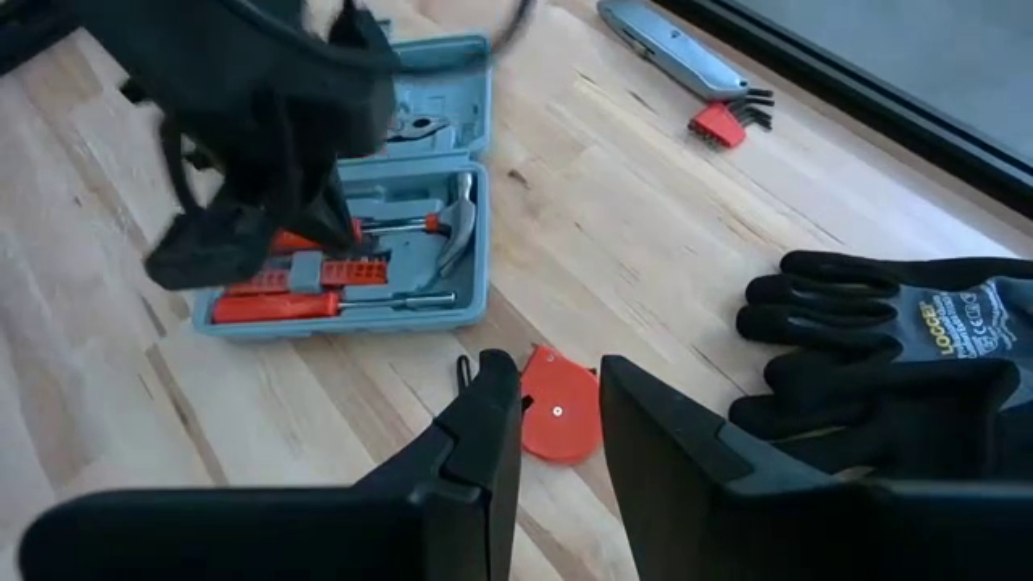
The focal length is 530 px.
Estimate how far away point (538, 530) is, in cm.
29.6
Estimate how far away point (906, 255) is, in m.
0.331
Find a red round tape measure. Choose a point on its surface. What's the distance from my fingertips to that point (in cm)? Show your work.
Where the fingertips would meet: pixel (565, 381), depth ≈ 10.9 cm
Red round tape measure: pixel (556, 423), depth ≈ 29.8 cm
Ahead = object depth − fingertip depth = 29.8 − 10.9 = 18.9 cm
Right of the fingertips ≈ 1.3 cm
Down from the fingertips ≈ 5.6 cm
Straight-line distance = √(ahead² + right² + down²) = √(18.9² + 1.3² + 5.6²) = 19.8 cm
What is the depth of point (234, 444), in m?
0.340
